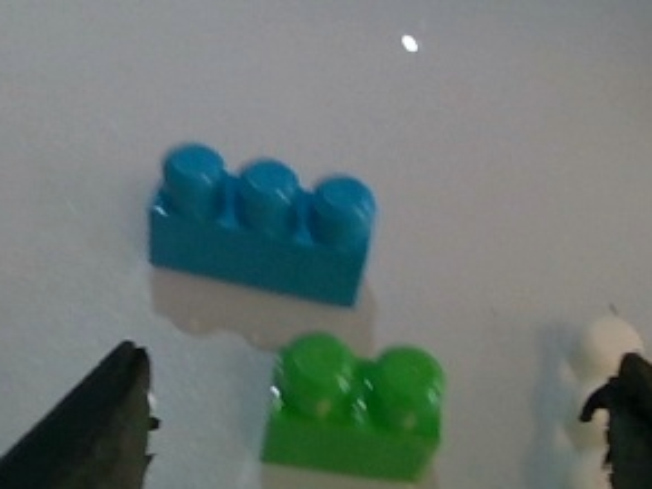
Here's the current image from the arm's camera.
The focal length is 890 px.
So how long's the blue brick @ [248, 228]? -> ~9.3cm
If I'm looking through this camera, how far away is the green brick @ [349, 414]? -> ~31.8cm
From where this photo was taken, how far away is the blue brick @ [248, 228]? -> ~37.3cm
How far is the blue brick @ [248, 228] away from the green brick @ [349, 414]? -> ~9.3cm
